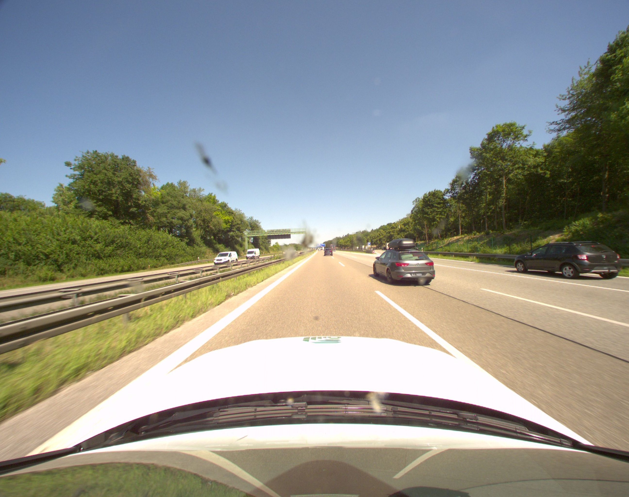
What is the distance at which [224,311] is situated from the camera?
20.1ft

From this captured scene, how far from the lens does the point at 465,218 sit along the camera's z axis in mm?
70799

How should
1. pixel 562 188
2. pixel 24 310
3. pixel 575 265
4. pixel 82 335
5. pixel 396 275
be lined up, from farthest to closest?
pixel 562 188 → pixel 575 265 → pixel 396 275 → pixel 24 310 → pixel 82 335

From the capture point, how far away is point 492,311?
556cm

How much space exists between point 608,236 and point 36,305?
28.1 m

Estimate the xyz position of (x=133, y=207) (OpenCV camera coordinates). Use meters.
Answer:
(-29.29, -6.18, 37.13)

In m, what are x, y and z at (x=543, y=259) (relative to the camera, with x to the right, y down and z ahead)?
(10.99, 0.61, 11.51)

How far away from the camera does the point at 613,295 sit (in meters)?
7.02

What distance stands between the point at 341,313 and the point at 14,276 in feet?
98.6

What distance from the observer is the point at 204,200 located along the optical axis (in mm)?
62805

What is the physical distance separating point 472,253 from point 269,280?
2630 cm

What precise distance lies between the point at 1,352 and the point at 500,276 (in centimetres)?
1565

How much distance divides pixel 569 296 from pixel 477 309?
380cm

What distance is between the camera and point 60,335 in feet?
10.6

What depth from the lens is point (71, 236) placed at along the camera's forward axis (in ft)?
85.4

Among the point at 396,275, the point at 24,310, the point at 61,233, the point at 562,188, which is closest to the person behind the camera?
the point at 24,310

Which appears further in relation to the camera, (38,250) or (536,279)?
(38,250)

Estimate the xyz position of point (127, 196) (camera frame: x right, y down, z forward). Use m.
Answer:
(-28.70, -7.53, 35.33)

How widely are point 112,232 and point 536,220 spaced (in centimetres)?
6701

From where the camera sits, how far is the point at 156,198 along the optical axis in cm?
4585

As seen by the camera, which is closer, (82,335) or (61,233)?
(82,335)

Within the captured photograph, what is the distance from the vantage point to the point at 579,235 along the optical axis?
17.4 m

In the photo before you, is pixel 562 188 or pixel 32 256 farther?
pixel 562 188
